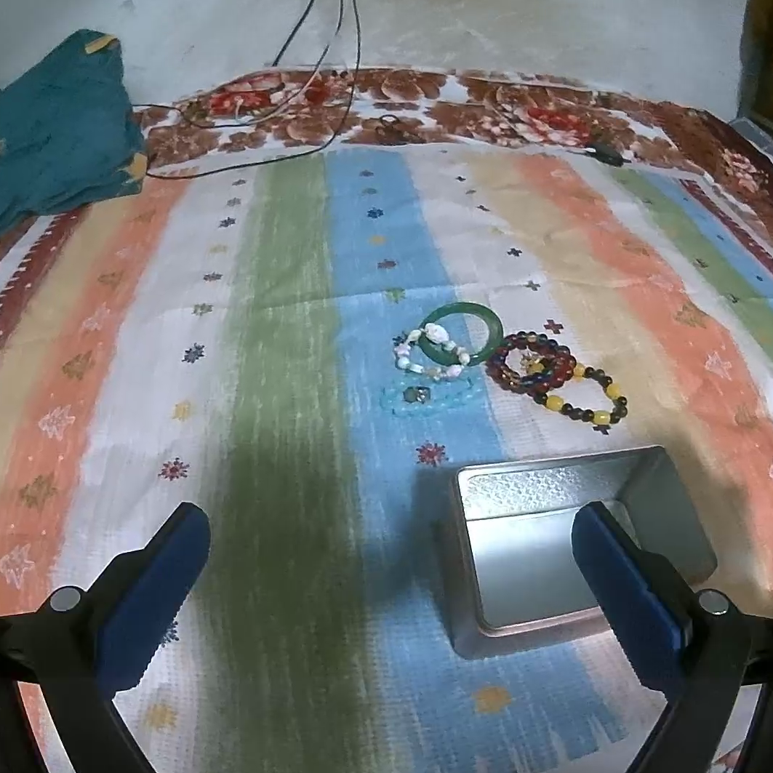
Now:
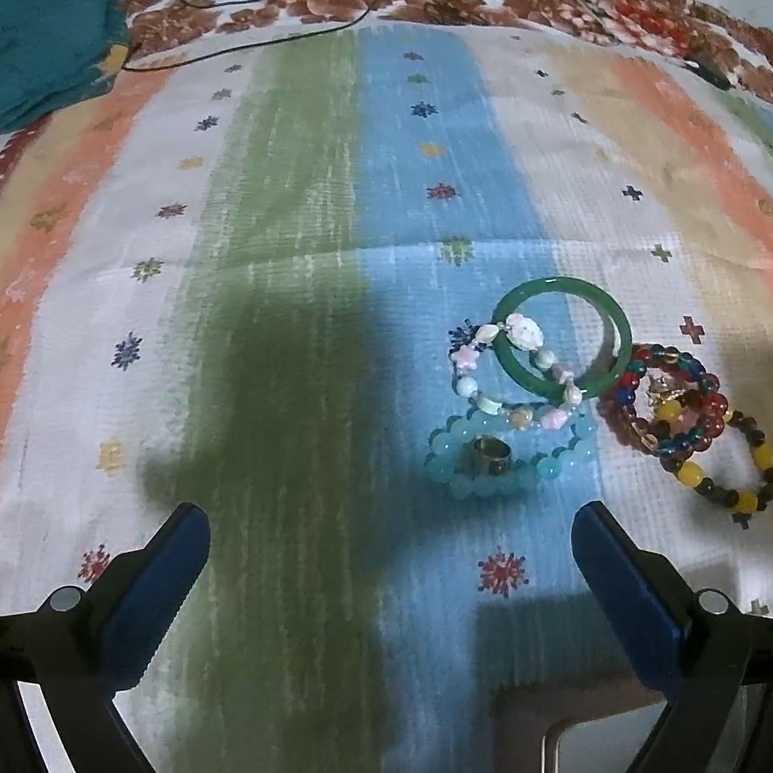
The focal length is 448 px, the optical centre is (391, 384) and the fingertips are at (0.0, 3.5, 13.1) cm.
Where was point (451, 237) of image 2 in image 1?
[391, 288]
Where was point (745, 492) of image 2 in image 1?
[599, 411]
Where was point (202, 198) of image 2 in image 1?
[232, 271]
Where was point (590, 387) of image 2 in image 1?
[478, 358]
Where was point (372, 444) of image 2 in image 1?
[349, 393]
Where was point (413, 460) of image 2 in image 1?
[373, 400]
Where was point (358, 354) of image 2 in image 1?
[338, 352]
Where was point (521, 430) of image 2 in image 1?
[437, 381]
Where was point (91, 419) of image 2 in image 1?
[167, 392]
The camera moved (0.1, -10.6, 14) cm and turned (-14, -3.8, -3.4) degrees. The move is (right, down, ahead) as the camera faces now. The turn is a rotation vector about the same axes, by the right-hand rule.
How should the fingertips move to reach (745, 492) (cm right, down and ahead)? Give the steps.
Same point in image 1: (599, 411)
Lens distortion: too large to triangulate
Depth ≈ 18.0 cm
Right of the camera ≈ 19.1 cm
Down from the camera ≈ 5.9 cm
Offset = (right, down, depth) - fingertips = (19.1, 5.9, 18.0) - (0.0, 3.5, 13.1) = (19.1, 2.4, 4.9) cm
Between the fingers? no
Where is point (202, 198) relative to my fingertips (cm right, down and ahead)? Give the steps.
Same point in image 1: (232, 271)
Lens distortion: too large to triangulate
Depth ≈ 27.4 cm
Right of the camera ≈ -13.2 cm
Down from the camera ≈ -12.9 cm
Offset = (right, down, depth) - fingertips = (-13.2, -12.9, 27.4) - (0.0, 3.5, 13.1) = (-13.2, -16.4, 14.3) cm
Between the fingers? no
